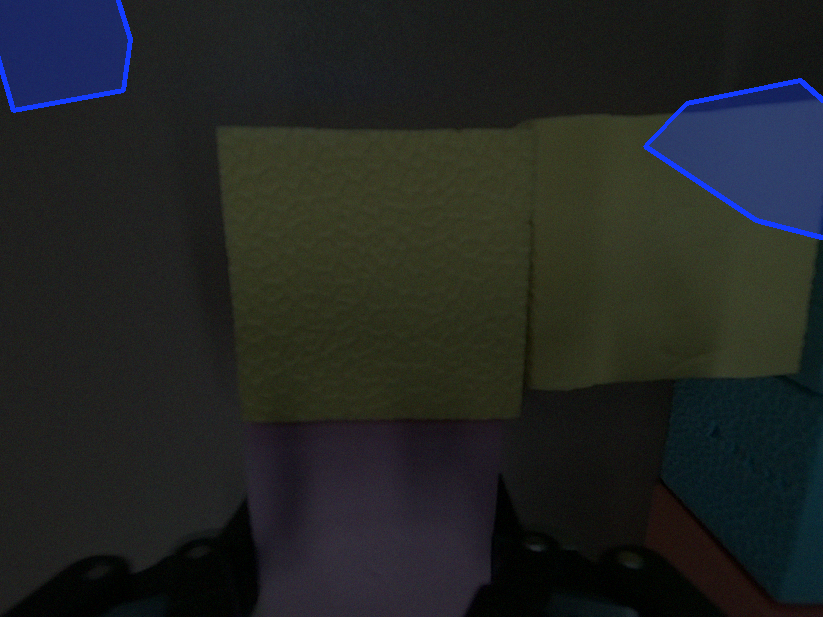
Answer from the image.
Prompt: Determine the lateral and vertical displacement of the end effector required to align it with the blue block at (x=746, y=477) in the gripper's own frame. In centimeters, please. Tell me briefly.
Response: About 10 centimeters right and 2 centimeters up.

